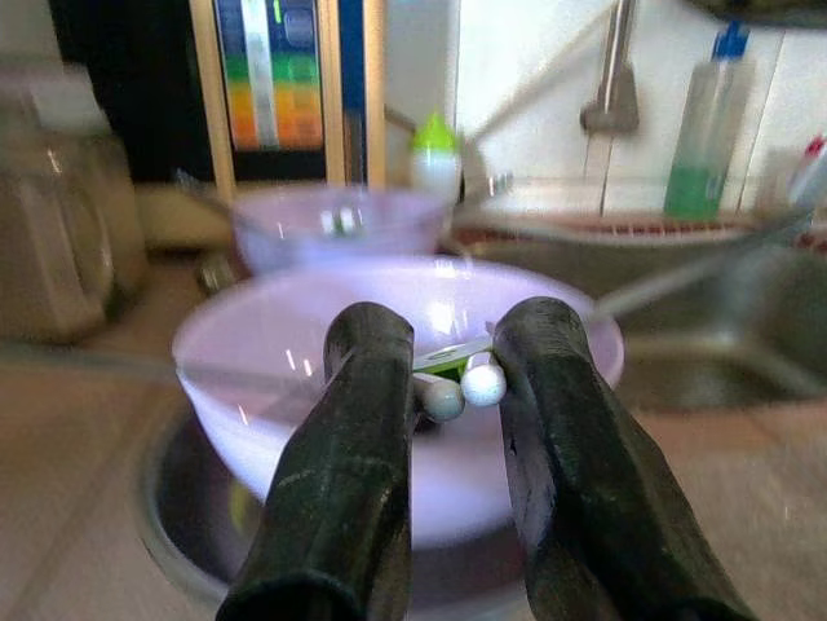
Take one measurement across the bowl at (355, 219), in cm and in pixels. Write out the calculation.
Physical size ≈ 14.3 cm
Edges: (236, 234), (445, 209)
Size in the image = √((445 - 236)² + (234 - 209)²) = 210 px
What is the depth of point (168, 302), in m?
0.356
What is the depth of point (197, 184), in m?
0.400
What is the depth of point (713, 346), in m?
0.613
